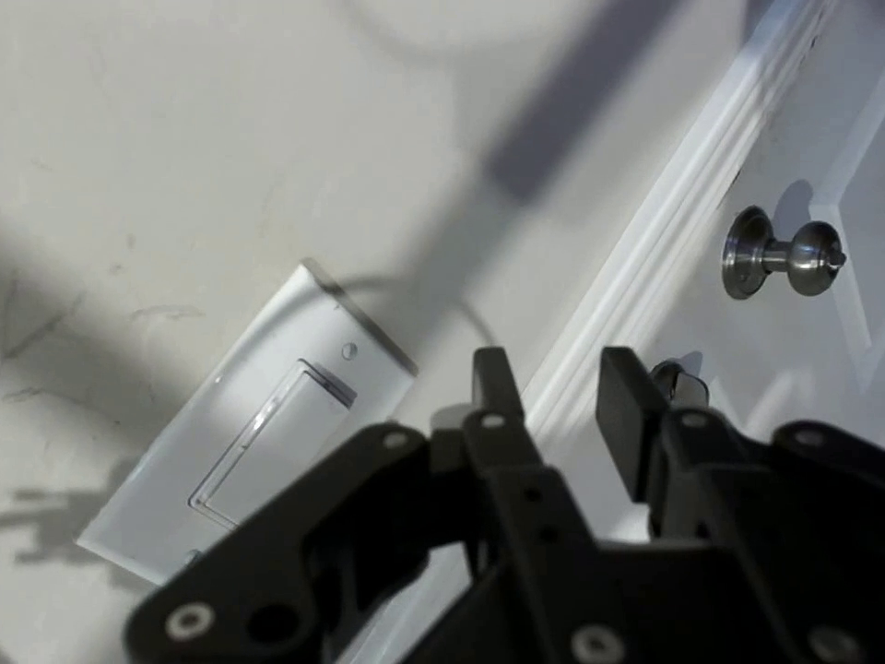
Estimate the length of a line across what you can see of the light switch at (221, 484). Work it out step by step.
Actual size ≈ 13.0 cm
Edges: (142, 578), (365, 315)
Size in pixels = √((365 - 142)² + (578 - 315)²) = 345 px
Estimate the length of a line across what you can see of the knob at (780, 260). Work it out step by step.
Actual size ≈ 8.0 cm
Edges: (724, 247), (837, 273)
Size in pixels = √((837 - 724)² + (273 - 247)²) = 116 px
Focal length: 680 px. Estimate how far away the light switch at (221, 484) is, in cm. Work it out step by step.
Distance = focal length · actual size / size in pixels = 680 · 13.0 / 345 = 25.6 cm
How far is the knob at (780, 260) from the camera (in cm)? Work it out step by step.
Distance = focal length · actual size / size in pixels = 680 · 8.0 / 116 = 46.9 cm
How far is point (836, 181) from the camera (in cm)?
60.5
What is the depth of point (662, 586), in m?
0.09
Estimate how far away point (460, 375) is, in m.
0.33
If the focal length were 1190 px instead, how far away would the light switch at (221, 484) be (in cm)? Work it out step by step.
Distance = focal length · actual size / size in pixels = 1190 · 13.0 / 345 = 44.8 cm
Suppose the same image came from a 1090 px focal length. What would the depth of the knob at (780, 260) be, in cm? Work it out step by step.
Distance = focal length · actual size / size in pixels = 1090 · 8.0 / 116 = 75.2 cm
